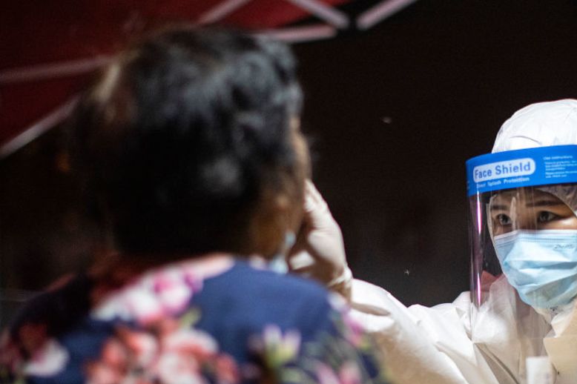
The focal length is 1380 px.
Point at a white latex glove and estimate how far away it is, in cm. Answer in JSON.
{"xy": [320, 246], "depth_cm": 186.9}
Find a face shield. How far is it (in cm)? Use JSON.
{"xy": [532, 222], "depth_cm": 219.8}
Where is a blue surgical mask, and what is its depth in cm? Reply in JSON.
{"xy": [545, 265], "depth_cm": 216.9}
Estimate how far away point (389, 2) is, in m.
2.556
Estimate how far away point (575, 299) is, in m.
2.215
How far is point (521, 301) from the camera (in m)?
2.264
